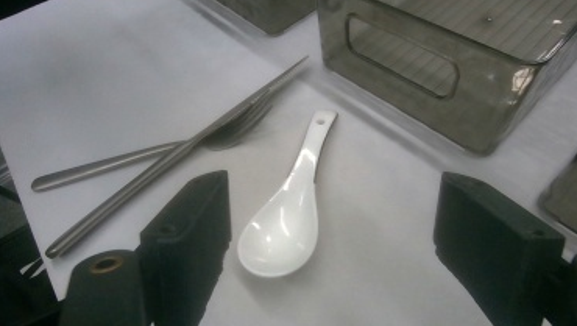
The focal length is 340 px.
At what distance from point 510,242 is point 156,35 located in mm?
367

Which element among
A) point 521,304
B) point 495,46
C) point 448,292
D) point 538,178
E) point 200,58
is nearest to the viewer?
point 521,304

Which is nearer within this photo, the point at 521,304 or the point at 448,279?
the point at 521,304

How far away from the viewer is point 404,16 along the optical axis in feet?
0.61

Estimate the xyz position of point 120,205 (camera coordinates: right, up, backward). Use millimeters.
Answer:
(-115, -29, -236)

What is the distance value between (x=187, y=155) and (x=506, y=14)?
29.2cm

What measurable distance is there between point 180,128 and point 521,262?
0.25 meters

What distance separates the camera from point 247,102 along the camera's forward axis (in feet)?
0.89

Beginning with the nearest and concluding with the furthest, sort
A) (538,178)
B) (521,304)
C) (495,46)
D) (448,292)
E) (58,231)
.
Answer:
(521,304), (448,292), (538,178), (58,231), (495,46)

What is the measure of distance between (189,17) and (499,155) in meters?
0.32

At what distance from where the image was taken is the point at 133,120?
285mm

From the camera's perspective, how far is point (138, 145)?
0.880 ft

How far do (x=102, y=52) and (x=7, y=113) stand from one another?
0.328 ft

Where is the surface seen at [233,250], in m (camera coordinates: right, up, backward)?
(-0.033, -0.053, -0.206)

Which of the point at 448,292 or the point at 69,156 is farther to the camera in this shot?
the point at 69,156

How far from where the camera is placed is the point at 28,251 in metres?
0.37

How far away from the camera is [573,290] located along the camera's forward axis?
2.35 inches

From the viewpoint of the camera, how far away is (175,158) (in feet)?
0.82

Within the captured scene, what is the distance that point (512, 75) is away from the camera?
16.1cm

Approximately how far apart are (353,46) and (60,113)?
0.846ft

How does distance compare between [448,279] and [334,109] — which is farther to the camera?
[334,109]

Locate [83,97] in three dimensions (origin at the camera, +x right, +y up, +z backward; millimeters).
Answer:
(-184, 59, -312)

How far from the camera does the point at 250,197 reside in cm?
22.5
